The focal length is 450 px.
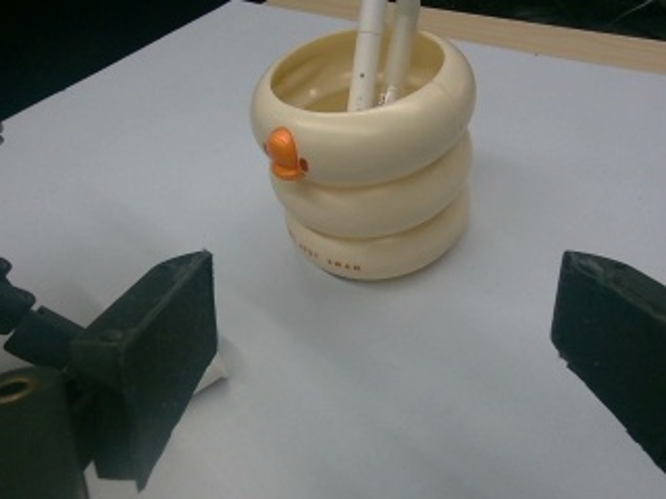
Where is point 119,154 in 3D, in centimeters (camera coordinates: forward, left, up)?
(37.3, 17.5, 7.8)

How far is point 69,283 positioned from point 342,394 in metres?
0.19

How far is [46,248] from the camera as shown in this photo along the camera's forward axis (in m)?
0.31

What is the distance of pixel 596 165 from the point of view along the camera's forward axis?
10.64 inches

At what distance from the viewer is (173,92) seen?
432 mm

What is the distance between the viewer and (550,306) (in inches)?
8.39

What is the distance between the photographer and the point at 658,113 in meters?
0.29

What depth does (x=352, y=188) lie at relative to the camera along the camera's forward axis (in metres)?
0.19

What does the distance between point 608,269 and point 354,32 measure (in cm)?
18.7

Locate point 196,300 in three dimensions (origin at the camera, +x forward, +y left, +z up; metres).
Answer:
(0.085, 0.025, -0.009)

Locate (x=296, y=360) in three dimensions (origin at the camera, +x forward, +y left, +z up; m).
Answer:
(0.219, 0.017, -0.054)

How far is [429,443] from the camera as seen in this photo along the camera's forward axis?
18.2cm

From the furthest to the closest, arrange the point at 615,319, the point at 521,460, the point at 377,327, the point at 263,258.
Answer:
the point at 263,258
the point at 377,327
the point at 521,460
the point at 615,319

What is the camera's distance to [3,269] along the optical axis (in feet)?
0.69

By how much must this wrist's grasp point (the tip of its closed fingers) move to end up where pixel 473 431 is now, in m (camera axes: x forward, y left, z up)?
(0.070, -0.046, -0.068)

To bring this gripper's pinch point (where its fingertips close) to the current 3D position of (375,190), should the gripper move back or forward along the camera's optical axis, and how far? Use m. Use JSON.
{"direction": "forward", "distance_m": 0.078}

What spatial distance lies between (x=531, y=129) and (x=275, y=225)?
0.18m

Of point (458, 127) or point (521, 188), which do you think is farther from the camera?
point (521, 188)

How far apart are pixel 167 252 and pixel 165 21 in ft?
1.60

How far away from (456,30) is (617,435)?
41.0cm

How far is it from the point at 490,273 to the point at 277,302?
0.11 meters

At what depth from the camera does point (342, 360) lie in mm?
214

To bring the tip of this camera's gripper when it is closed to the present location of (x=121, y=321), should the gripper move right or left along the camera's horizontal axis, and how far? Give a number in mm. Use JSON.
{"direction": "left", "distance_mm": 43}

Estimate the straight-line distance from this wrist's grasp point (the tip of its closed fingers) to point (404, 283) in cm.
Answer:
12.8

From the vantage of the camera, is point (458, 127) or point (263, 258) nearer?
point (458, 127)

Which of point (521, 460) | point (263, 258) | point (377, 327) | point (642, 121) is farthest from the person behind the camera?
point (642, 121)

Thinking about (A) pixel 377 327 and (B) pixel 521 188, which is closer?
(A) pixel 377 327
